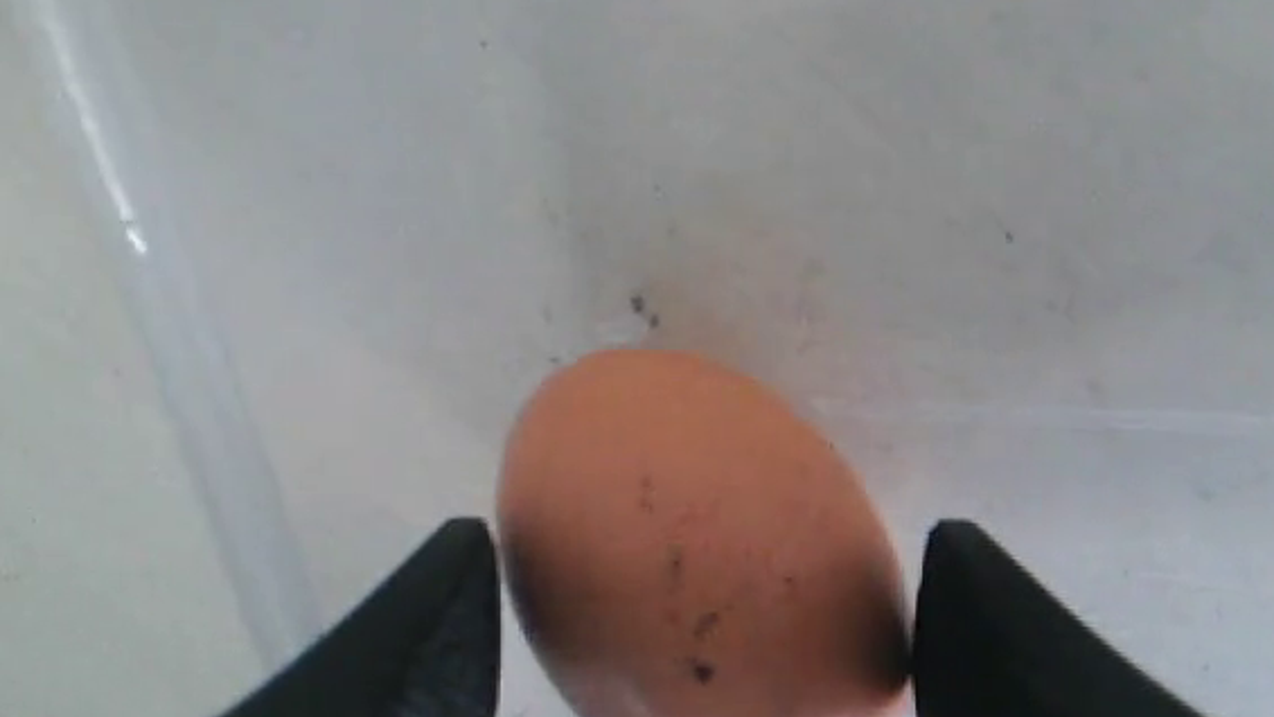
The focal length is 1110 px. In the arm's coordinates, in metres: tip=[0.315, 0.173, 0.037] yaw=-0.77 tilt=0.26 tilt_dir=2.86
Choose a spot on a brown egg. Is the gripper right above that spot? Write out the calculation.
Brown egg: pixel (697, 573)
Where the gripper would land: (713, 597)
Offset right in the image ~ -0.001 m
Offset up in the image ~ 0.008 m
Image right, in the arm's axes = (cos(yaw), sin(yaw)) = (cos(-0.77), sin(-0.77)) = (0.718, -0.696)
Image up, in the arm's axes = (-sin(yaw), cos(yaw)) = (0.696, 0.718)
Move = offset right * image right + offset up * image up = -0.001 * (0.718, -0.696) + 0.008 * (0.696, 0.718) = (0.005, 0.006) m
New position = tip + move = (0.315, 0.173) + (0.005, 0.006) = (0.320, 0.179) m
Distance to move = sqrt(0.005**2 + 0.006**2) = 0.008 m
Lined up (within 0.02 m)? 0.008 < 0.02, so yes
